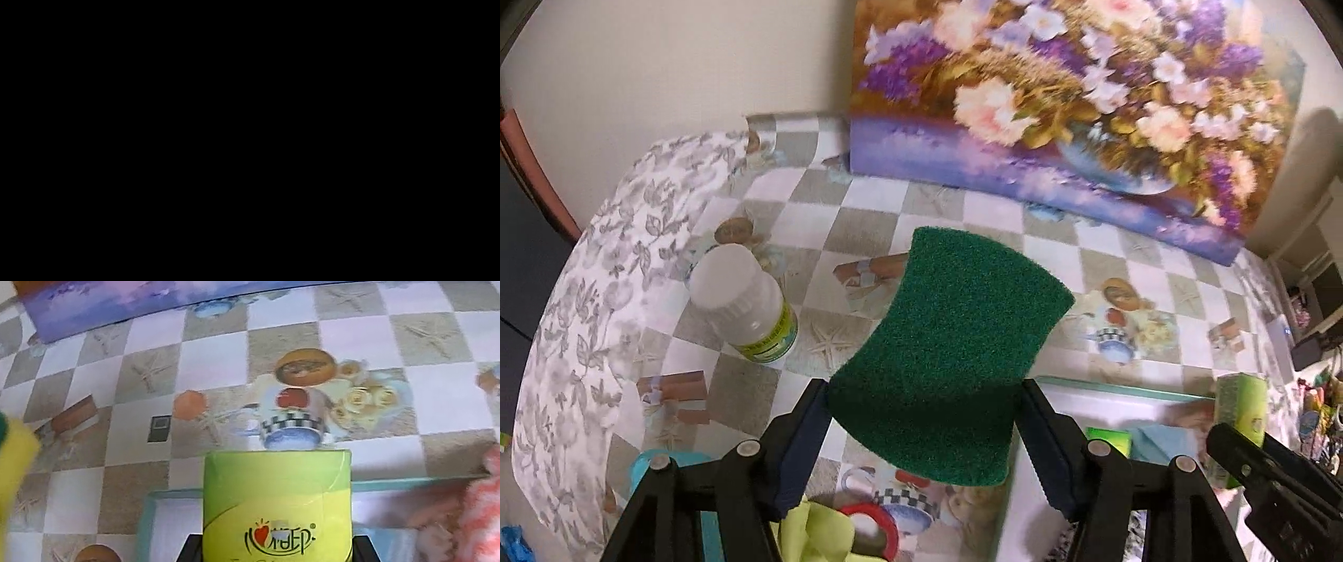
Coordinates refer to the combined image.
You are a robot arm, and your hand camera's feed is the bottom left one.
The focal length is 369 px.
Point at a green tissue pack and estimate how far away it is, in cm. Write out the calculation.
Location: (278, 552)
Edge pixels: (202, 552), (352, 551)
Span in the image = sqrt((352 - 202)**2 + (552 - 551)**2) = 150 px
Real span ~ 4.4 cm
Depth = focal length * real span / span in the image = 369 * 4.4 / 150 = 10.8 cm
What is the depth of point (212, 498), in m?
0.110
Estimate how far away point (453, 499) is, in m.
0.223
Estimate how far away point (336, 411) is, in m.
0.287
